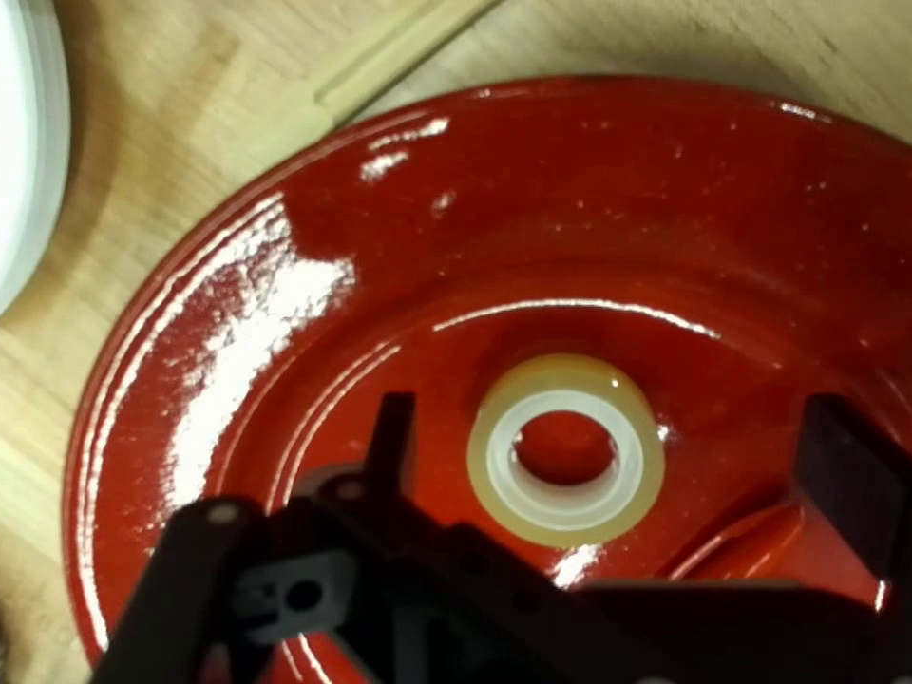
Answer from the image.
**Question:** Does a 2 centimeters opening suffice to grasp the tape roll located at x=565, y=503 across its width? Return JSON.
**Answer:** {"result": false}

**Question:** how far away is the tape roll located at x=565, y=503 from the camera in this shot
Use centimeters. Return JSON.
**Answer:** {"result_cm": 17.0}

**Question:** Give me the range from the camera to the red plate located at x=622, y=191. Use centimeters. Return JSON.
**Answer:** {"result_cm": 13.9}

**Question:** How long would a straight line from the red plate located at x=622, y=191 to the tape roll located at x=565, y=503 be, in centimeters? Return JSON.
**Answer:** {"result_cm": 7.7}

